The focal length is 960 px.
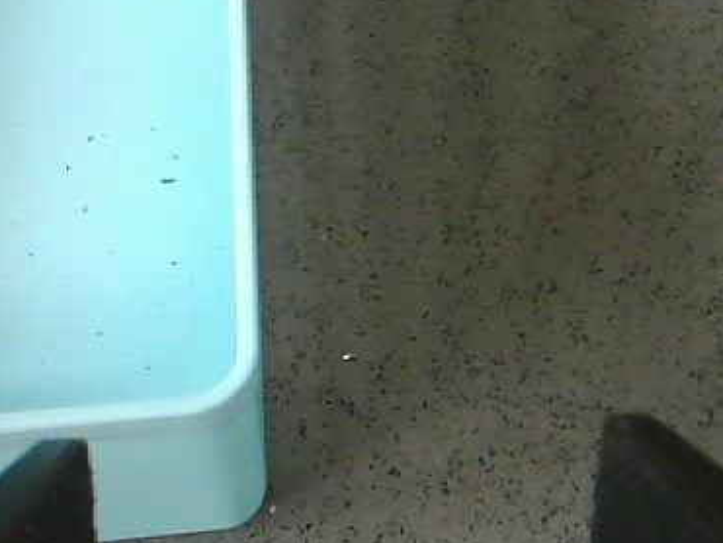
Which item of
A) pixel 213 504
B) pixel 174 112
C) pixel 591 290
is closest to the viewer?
pixel 213 504

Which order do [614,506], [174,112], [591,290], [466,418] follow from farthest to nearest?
[174,112] > [591,290] > [466,418] > [614,506]

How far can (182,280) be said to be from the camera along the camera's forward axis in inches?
13.25

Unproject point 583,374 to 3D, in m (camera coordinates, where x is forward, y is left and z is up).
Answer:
(0.316, -0.073, -0.034)

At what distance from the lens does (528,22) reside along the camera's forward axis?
1.331 ft

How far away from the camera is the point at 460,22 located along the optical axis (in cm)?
40.7

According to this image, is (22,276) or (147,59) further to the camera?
(147,59)

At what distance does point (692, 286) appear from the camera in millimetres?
332

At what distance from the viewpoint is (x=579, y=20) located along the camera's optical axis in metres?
0.405

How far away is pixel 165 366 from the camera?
0.319m

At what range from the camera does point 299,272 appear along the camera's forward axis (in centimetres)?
34.2

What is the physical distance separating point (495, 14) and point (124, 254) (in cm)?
18.9

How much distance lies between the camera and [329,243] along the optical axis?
34.8cm

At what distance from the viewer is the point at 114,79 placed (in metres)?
0.392

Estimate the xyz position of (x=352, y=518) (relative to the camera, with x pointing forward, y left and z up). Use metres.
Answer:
(0.292, 0.003, -0.075)

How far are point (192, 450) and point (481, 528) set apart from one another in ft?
0.354

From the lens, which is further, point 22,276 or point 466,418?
point 22,276

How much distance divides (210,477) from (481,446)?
9.7 cm

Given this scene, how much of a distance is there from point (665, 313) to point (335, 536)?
0.134 meters

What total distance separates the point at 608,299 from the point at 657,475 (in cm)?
23.9

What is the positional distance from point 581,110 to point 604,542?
28.9 cm

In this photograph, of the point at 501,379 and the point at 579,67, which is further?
the point at 579,67

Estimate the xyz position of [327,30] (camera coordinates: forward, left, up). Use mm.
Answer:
(409, 15, 104)
